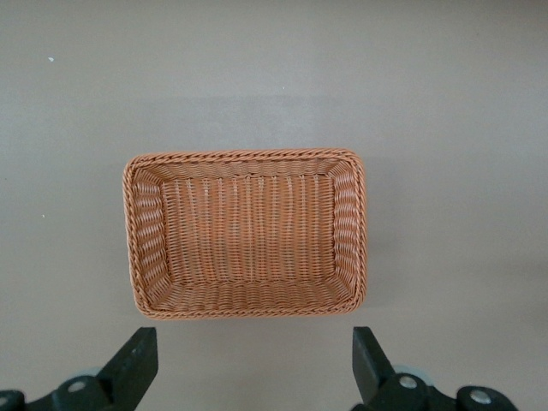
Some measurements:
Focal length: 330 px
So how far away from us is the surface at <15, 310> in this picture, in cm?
54.4 cm
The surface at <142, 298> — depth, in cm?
47.9 cm
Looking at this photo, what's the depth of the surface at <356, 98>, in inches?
20.3 in
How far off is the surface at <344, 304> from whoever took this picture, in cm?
48.5 cm
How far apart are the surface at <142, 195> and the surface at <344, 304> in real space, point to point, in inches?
13.3 in
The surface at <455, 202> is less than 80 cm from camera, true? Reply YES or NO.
YES
